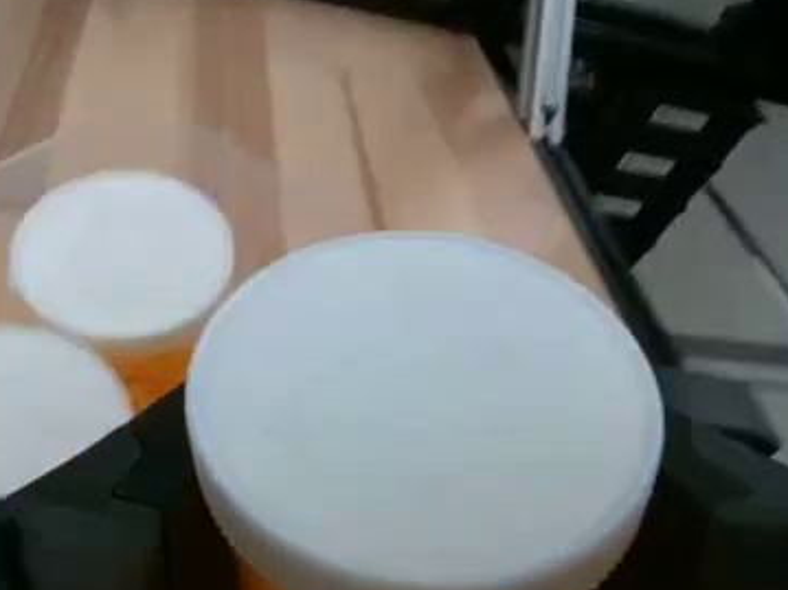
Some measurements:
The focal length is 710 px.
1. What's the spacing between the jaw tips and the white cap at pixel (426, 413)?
roughly 4.3 centimeters
